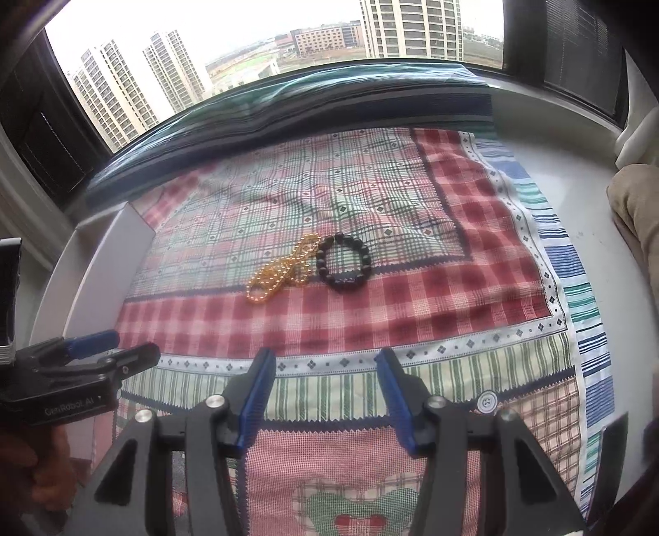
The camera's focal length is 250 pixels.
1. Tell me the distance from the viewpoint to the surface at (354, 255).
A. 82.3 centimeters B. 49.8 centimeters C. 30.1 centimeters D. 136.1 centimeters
C.
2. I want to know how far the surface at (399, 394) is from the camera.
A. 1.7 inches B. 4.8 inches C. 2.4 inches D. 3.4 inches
D.
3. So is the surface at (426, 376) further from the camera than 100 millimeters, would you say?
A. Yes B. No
A.
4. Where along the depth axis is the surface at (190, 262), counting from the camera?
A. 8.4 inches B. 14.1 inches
B.
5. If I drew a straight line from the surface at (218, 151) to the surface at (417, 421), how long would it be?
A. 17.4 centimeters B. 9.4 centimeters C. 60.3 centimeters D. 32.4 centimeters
C.
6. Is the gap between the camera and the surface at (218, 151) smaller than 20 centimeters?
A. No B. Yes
A.
